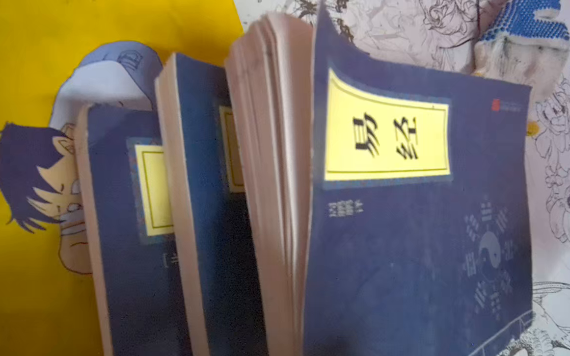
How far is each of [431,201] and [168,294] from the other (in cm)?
11.2

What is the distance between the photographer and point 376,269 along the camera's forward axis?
11.5 cm

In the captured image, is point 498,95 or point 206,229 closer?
point 206,229

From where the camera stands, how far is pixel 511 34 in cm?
29.3

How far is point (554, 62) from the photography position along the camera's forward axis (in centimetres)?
33.8

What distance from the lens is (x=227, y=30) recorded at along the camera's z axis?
16.1cm

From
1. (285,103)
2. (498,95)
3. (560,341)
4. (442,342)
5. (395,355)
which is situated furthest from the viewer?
(560,341)

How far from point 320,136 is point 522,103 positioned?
18.5 centimetres

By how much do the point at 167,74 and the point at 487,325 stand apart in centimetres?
18.2

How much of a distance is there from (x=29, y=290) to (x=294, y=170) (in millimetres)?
98

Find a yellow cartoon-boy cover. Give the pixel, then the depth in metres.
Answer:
[10,174], 0.108 metres

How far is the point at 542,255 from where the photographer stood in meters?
0.274

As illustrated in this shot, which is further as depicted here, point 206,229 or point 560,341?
point 560,341

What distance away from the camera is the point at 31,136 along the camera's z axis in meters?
0.113

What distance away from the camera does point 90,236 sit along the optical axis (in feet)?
0.323

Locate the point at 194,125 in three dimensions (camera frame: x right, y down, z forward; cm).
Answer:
(-3.1, -1.6, 11.0)

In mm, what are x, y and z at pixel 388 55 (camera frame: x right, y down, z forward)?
(71, -79, 245)

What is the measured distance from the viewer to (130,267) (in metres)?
0.099
